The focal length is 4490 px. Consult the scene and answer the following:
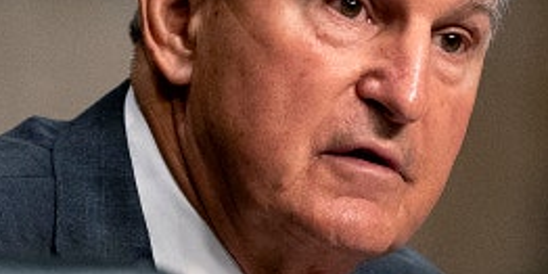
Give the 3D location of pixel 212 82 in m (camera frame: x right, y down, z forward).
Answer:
(-0.06, -0.05, 4.17)

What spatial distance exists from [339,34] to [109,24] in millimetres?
8637

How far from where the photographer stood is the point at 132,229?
4154mm

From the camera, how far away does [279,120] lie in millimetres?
4051

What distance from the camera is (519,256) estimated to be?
14049 mm

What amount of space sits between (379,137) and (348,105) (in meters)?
0.04

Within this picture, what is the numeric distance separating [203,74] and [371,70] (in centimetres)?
23

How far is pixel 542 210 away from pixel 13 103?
94.4 inches

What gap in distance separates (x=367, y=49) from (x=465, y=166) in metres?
10.2

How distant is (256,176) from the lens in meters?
4.08

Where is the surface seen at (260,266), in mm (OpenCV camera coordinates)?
(-13, 122, 4216)

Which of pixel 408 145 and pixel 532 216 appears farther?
pixel 532 216

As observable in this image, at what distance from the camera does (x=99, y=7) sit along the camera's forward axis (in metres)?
12.6

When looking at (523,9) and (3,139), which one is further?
(523,9)

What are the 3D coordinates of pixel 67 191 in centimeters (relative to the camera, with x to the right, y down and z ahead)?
(-19, 5, 414)

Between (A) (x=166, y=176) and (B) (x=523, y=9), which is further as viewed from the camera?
(B) (x=523, y=9)

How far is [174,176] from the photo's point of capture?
4279 millimetres

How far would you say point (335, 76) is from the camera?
4011 millimetres

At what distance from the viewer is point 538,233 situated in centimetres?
1413

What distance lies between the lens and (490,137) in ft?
46.7

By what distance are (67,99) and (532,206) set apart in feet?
7.32
